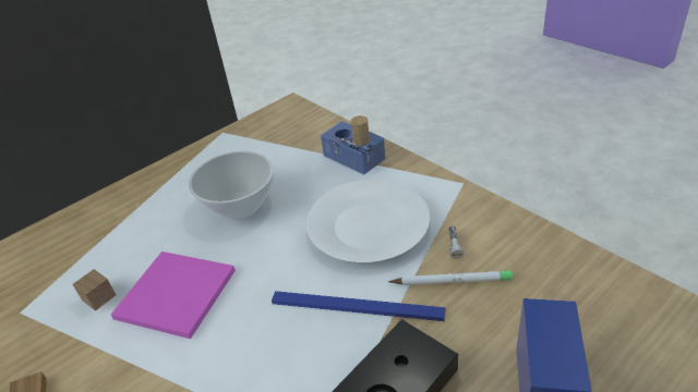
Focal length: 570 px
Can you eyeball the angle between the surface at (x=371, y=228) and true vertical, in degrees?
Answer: 90
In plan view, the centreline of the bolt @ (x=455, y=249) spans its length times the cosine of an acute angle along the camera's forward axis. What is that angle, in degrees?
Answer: 6
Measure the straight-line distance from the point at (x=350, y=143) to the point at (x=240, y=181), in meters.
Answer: 0.154
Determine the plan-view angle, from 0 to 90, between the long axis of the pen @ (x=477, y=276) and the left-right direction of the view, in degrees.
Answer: 1
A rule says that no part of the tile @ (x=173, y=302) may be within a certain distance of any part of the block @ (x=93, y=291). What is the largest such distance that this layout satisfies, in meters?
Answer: 0.019
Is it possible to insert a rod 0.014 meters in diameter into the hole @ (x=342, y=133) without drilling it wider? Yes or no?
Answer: Yes
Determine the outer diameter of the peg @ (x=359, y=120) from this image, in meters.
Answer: 0.022
